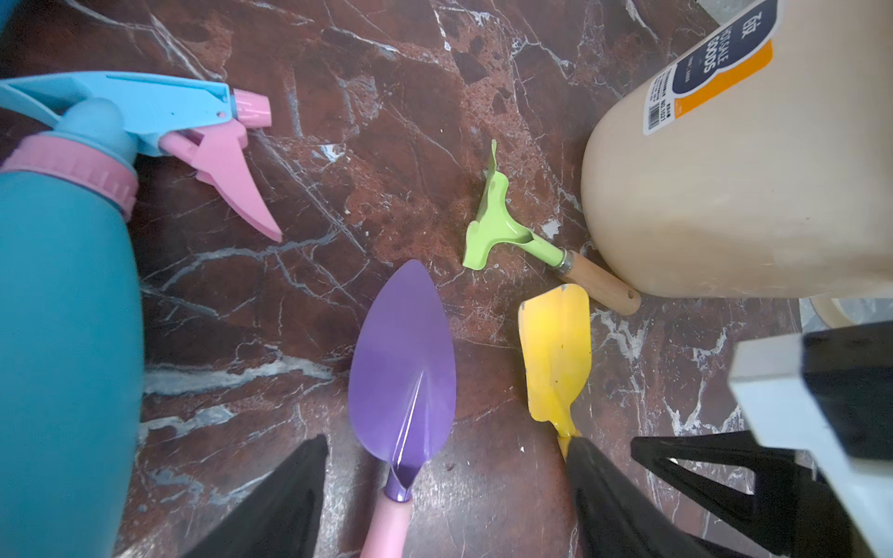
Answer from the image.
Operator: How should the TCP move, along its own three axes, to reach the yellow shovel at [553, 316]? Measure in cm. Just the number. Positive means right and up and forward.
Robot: +7.8, -3.7, +12.6
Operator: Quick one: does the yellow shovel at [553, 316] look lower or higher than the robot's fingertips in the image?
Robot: Higher
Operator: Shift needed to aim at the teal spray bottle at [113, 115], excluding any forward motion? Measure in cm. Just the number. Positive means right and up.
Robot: -12.8, +8.6
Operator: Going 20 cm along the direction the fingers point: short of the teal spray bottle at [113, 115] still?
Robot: No
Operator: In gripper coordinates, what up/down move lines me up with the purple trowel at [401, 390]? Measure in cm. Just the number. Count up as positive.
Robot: -2.9
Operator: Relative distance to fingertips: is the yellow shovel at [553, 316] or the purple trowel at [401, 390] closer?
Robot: purple trowel
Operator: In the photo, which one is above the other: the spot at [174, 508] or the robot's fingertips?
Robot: The robot's fingertips
